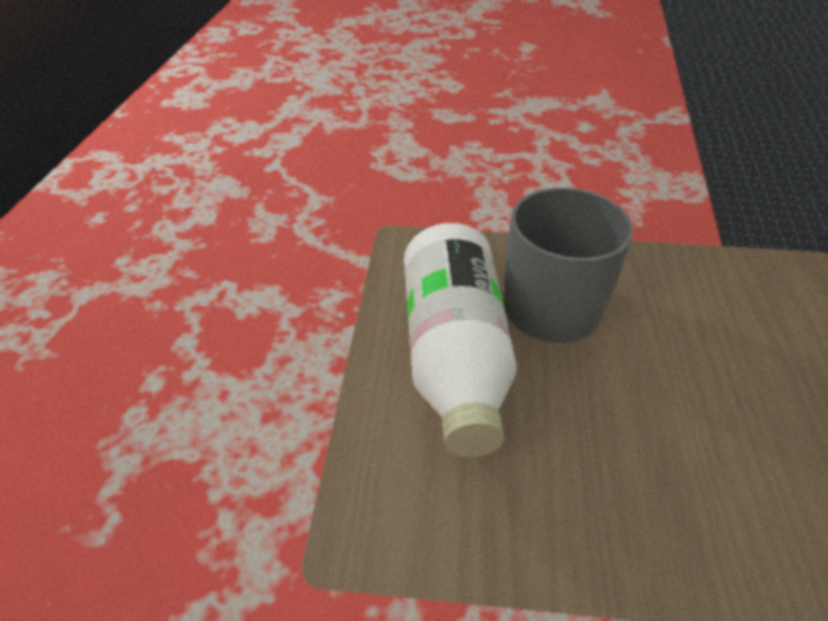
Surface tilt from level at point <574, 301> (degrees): 88
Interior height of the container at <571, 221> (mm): 69
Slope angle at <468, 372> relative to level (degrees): 29
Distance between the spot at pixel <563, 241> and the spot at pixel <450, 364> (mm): 150
